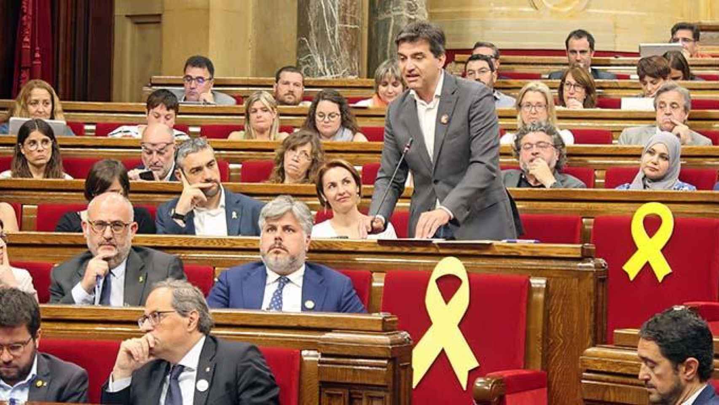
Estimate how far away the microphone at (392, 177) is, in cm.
968.7
